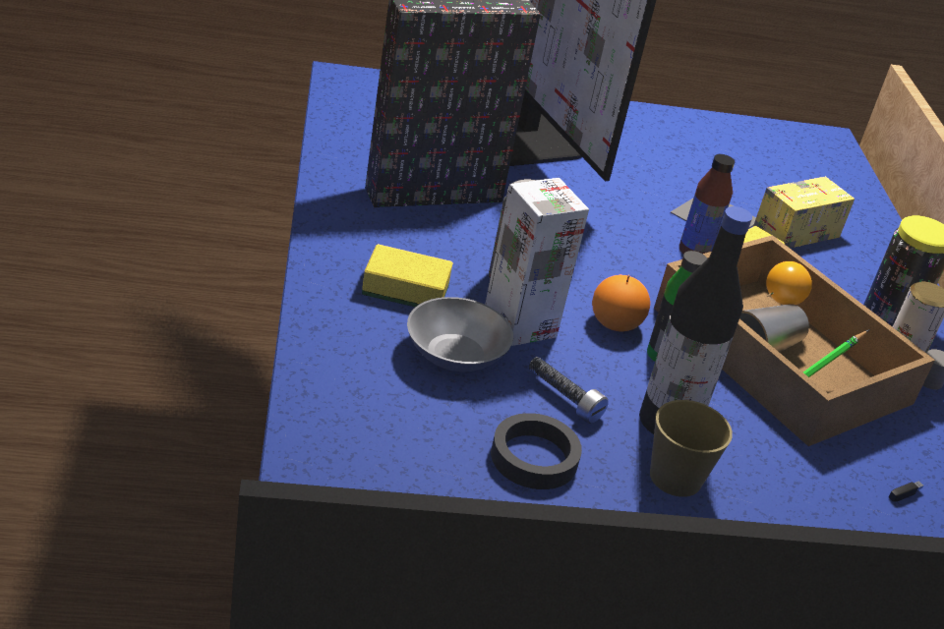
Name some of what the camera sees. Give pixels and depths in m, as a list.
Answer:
- bottle (700, 324): 1.428 m
- box (448, 100): 1.768 m

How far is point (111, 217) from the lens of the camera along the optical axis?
3259mm

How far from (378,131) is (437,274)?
0.848 ft

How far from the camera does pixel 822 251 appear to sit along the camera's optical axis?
1.943m

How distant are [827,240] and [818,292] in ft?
0.822

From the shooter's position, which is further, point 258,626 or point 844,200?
point 844,200

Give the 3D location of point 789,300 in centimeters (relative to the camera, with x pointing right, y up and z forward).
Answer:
(42.1, 1.9, 169.5)

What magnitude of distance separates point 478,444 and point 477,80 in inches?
21.90

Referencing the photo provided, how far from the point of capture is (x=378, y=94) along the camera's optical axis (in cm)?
178.0

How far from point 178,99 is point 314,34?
0.676m

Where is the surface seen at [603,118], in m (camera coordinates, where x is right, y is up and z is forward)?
(0.189, 0.282, 1.837)

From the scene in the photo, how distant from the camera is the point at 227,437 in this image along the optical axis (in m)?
2.686

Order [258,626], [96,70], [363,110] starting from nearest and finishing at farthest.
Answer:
[258,626], [363,110], [96,70]

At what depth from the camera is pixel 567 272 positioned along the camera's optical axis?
1.593m

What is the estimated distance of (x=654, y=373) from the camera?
1.510m

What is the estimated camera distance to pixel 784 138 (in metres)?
2.231

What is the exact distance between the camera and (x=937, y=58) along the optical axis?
501.6cm

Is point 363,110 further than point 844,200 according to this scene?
Yes
